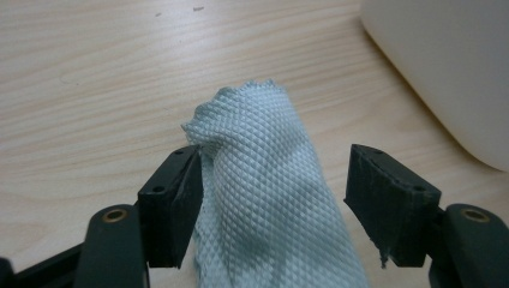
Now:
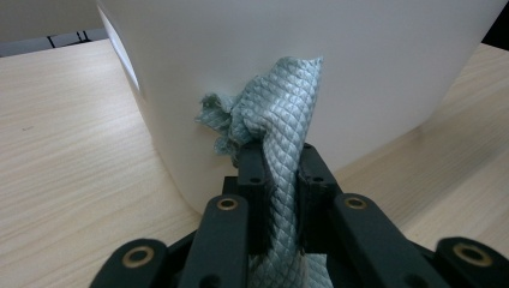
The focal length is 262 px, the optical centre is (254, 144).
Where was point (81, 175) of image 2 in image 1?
[275, 79]
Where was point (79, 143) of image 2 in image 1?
[261, 38]
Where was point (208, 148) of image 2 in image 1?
moved
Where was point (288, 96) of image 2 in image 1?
moved
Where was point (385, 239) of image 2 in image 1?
on the gripper
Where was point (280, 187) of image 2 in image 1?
moved
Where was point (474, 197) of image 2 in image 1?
out of view
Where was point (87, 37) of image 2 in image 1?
out of view
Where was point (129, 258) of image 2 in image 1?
on the gripper
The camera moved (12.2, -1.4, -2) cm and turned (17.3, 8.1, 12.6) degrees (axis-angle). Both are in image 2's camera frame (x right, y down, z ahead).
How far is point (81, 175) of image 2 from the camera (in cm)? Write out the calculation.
Match in image 1: (275, 79)
Lens distortion: small
Without the rotation = (275, 79) rotated by (-17.3, -8.1, -12.6) degrees = (232, 160)
Disparity in x = 232 - 81 = 151 px
Pixels from centre = 232 - 254 = -22 px
Depth = (focal length × move right - pixels from centre × move ahead) / disparity = (262 × 12.2 - (-22) × (-2)) / 151 = (3196.4 - 44) / 151 = 3152.4 / 151 = 20.9 cm
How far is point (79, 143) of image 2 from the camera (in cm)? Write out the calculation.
Match in image 1: (261, 38)
Lens distortion: small
Without the rotation = (261, 38) rotated by (-17.3, -8.1, -12.6) degrees = (211, 126)
Disparity in x = 211 - 79 = 132 px
Pixels from centre = 211 - 254 = -43 px
Depth = (focal length × move right - pixels from centre × move ahead) / disparity = (262 × 12.2 - (-43) × (-2)) / 132 = (3196.4 - 86) / 132 = 3110.4 / 132 = 23.6 cm
